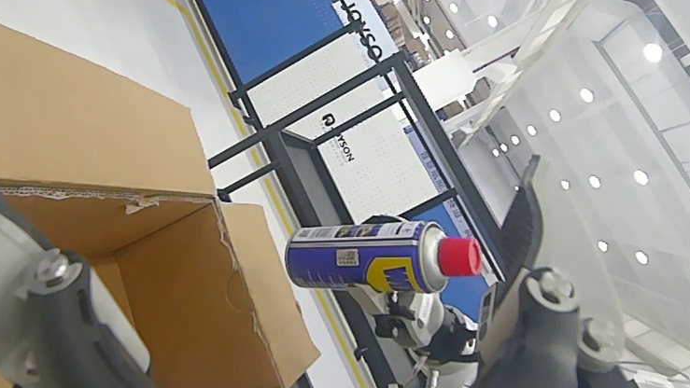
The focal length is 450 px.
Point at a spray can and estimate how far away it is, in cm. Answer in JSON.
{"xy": [410, 256], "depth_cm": 39.1}
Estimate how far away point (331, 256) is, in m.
0.441
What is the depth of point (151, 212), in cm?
46.0
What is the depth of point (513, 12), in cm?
566.8
